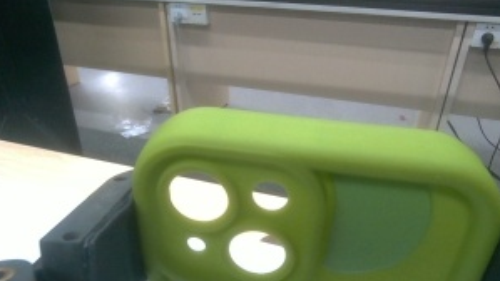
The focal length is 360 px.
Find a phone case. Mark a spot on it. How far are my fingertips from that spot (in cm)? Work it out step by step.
Where the fingertips would meet: pixel (292, 189), depth ≈ 11.2 cm
Phone case: pixel (320, 248), depth ≈ 7.8 cm
Forward = object depth - fingertip depth = 7.8 - 11.2 = -3.4 cm
Right of the fingertips ≈ 0.3 cm
Down from the fingertips ≈ 1.0 cm
Distance = √(forward² + right² + down²) = √((-3.4)² + 0.3² + 1.0²) = 3.6 cm
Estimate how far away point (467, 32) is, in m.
1.279
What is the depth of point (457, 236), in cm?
7.5
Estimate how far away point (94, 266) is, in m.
0.067
